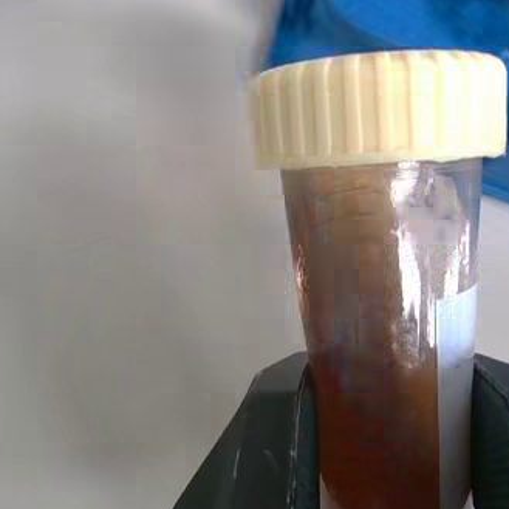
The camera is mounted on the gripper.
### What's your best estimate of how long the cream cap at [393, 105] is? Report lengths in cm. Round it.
3

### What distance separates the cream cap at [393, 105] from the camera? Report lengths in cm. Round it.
7

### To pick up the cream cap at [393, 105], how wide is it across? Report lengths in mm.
12

